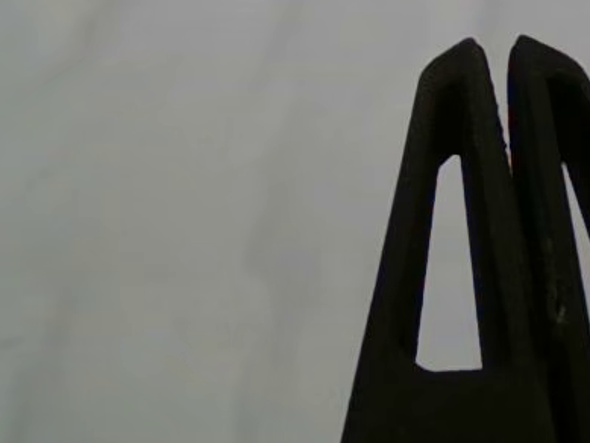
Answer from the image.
Prompt: How far into the scene is point [62, 325], counting from the camera?
Response: about 298 mm

Prompt: what's the real distance point [67, 331] to point [62, 325]
Response: about 2 mm

Prompt: Find the real distance, not the image one, between point [179, 175] and point [123, 273].
Response: about 33 mm

Prompt: I need the actual distance from point [284, 282] to point [213, 392], not the on-screen one.
Response: about 36 mm

Prompt: Under 500 mm from the camera, point [67, 331]?
Response: yes

Prompt: Estimate the distance between the camera and point [284, 282].
Response: about 291 mm

Prompt: What is the distance between the camera and point [213, 392]?
Response: about 288 mm

Prompt: What's the camera's distance to point [179, 175]?
Response: about 305 mm

